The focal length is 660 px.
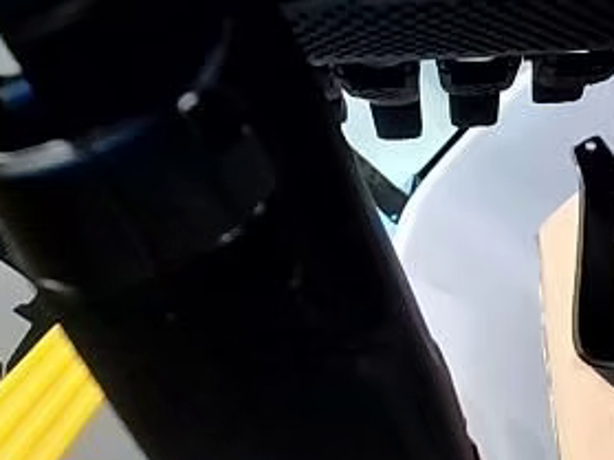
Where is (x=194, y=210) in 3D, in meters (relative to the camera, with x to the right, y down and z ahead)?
(-0.009, -0.002, 0.060)

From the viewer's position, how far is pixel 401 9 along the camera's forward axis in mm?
74

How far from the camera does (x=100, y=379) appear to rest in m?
0.070

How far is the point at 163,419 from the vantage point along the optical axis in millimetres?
69

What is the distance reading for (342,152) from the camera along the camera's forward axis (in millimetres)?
68

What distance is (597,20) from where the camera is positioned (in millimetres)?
72

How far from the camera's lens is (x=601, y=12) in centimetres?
7.1

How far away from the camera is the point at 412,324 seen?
0.074 meters

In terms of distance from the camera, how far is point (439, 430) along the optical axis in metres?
0.075

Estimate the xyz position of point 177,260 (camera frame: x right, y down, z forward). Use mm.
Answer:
(-11, 3, 61)

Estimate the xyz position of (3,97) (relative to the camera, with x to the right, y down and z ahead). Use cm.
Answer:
(-2.5, -1.1, 6.2)

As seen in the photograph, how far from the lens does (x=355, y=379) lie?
0.224 ft
